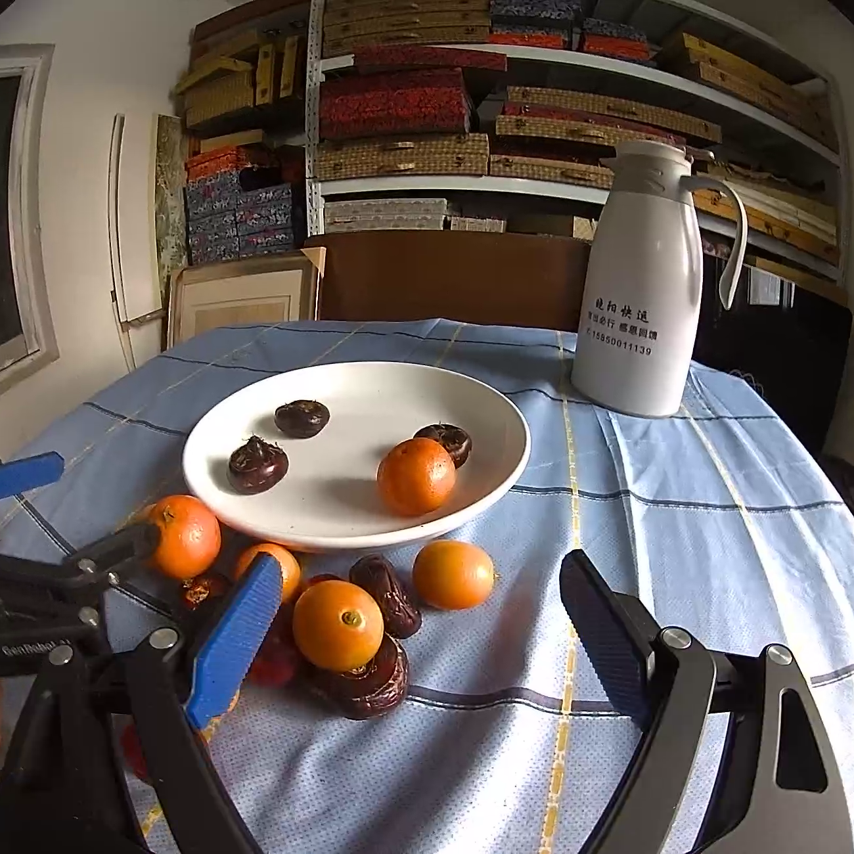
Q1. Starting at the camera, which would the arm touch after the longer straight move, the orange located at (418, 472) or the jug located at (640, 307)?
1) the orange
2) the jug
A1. 2) the jug

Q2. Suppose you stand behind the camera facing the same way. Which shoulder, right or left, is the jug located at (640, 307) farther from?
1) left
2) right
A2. 1) left

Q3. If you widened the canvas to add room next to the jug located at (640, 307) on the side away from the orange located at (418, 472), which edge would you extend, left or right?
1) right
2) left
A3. 1) right

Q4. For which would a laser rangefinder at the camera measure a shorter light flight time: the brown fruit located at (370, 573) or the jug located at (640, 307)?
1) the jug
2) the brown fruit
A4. 2) the brown fruit

